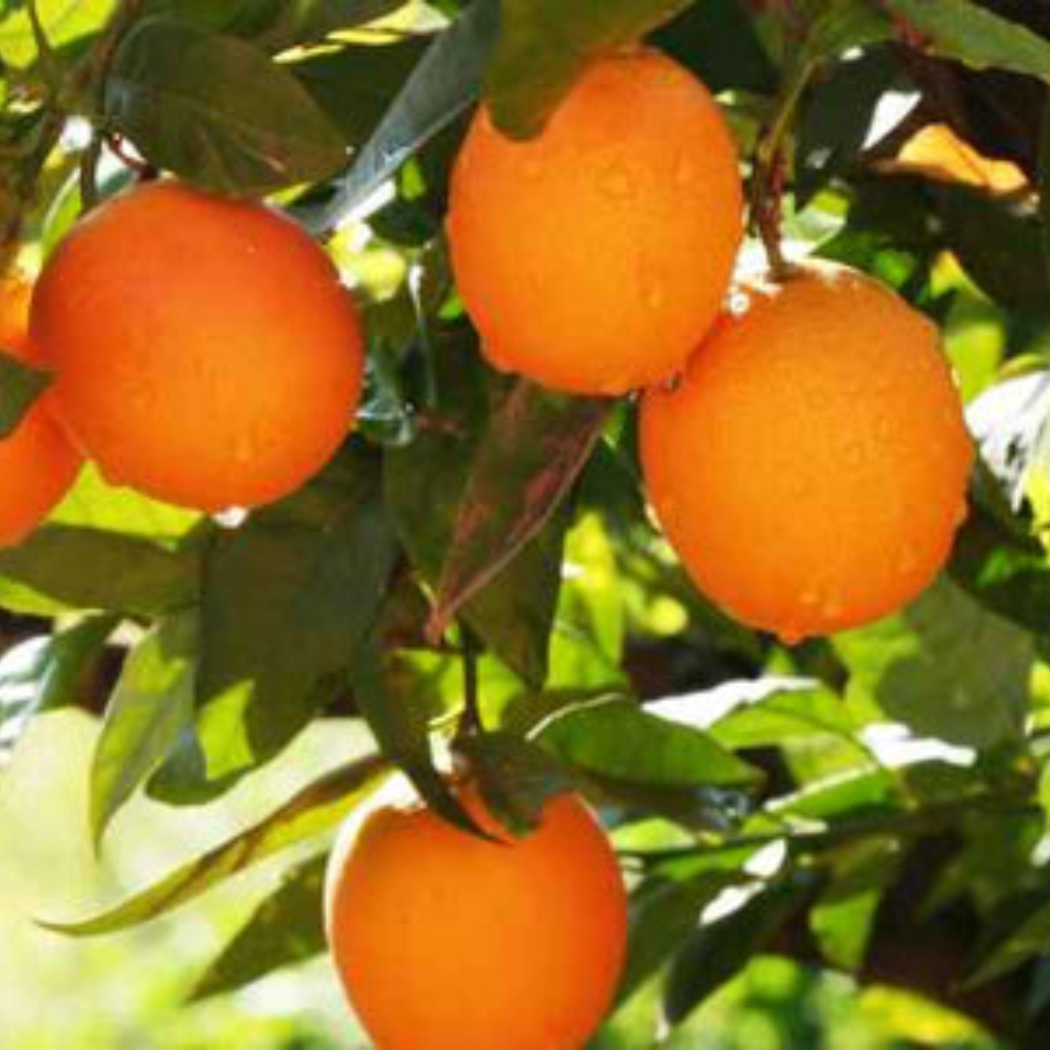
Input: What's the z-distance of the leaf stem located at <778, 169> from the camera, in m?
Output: 1.060 meters
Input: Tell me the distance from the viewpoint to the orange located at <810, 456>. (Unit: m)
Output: 1.020 meters
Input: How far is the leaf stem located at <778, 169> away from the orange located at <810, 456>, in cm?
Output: 7.4 centimeters
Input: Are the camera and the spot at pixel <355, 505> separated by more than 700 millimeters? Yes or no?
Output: Yes
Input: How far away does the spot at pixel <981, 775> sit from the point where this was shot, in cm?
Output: 146.6 centimeters
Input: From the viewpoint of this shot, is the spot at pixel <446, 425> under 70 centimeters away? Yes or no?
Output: No
